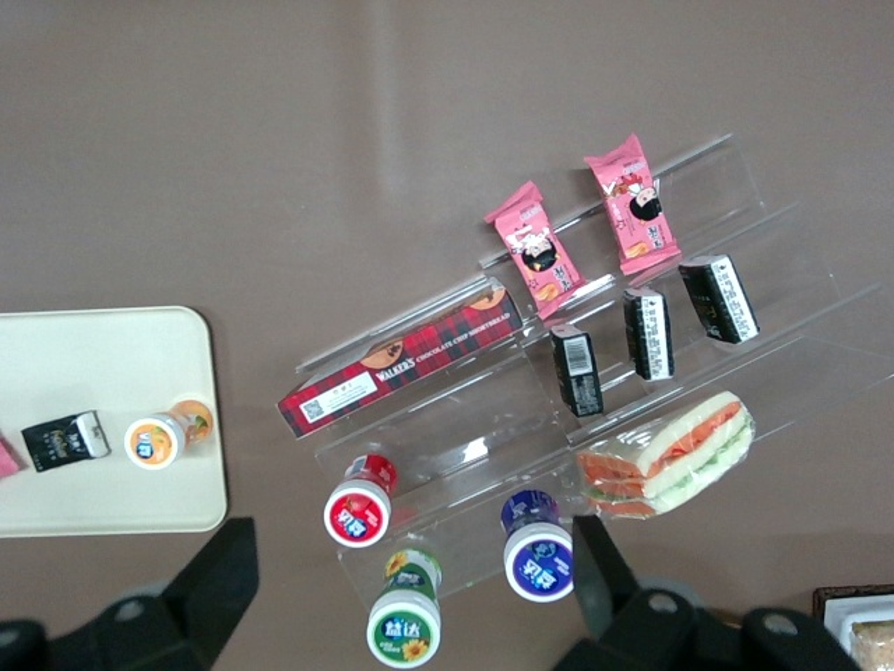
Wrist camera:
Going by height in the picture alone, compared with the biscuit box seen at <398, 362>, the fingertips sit lower.
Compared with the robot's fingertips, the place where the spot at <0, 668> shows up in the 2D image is lower.
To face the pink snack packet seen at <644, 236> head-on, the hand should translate 0.19m right and 0.10m up.
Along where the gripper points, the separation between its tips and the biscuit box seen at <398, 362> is 0.34m.
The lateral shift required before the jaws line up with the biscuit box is 0.04m left.
